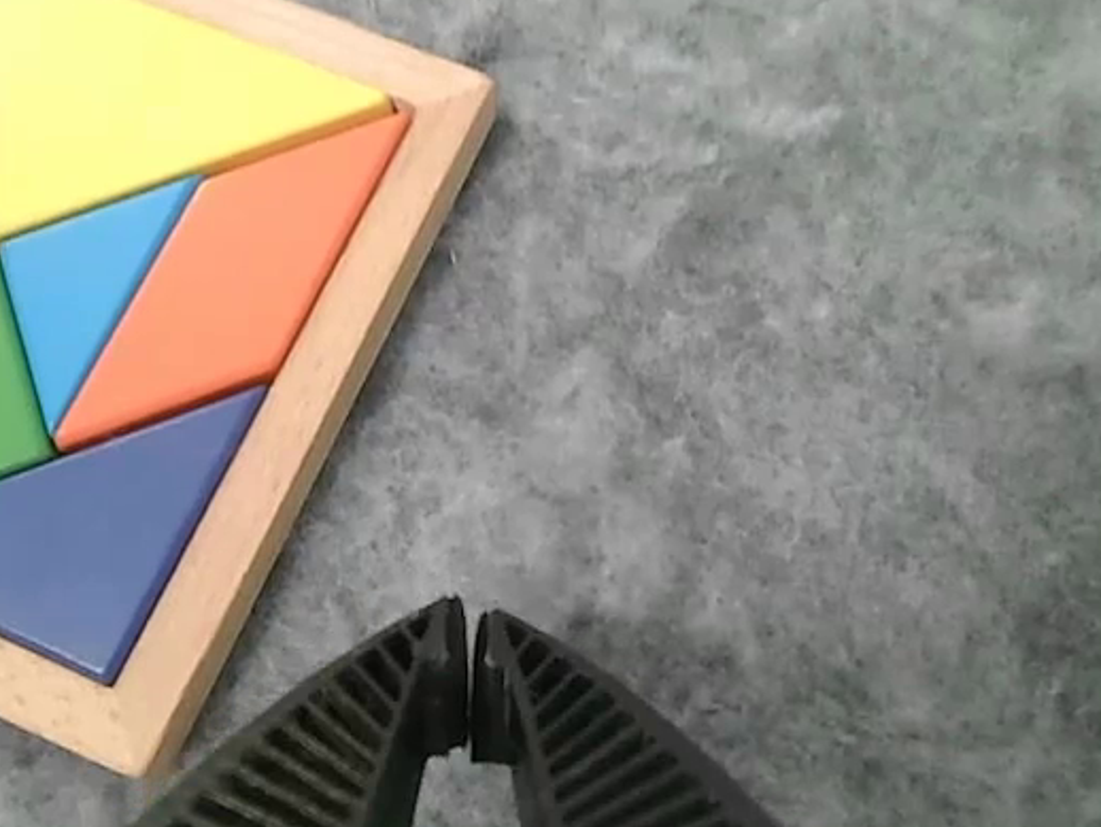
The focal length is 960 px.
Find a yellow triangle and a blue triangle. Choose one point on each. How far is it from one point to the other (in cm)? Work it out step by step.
Yellow triangle: pixel (88, 96), depth ≈ 15.7 cm
Blue triangle: pixel (60, 553), depth ≈ 13.7 cm
Offset in the image plane ≈ 7.3 cm
Depth offset = 15.7 - 13.7 = 2.0 cm
Total distance = sqrt(offset in the image plane^2 + depth offset^2) = sqrt(7.3^2 + 2.0^2) = 7.6 cm
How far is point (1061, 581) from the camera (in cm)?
14.5
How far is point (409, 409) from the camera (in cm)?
15.3
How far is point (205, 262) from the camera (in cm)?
14.9
